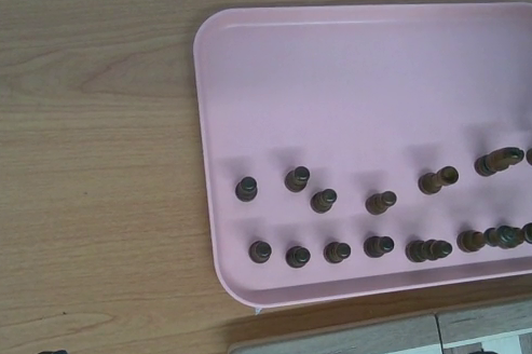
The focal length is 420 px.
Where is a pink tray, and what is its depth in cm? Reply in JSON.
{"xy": [372, 96], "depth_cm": 32.8}
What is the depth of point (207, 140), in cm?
30.6
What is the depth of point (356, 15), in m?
0.33
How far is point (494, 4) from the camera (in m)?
0.35
